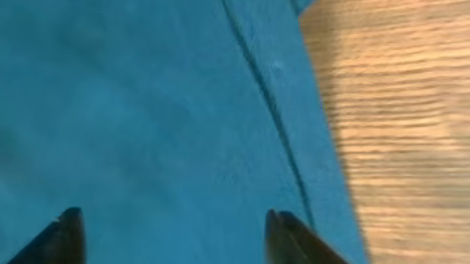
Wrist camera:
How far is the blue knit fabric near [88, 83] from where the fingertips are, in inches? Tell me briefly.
Approximately 4.8 in.
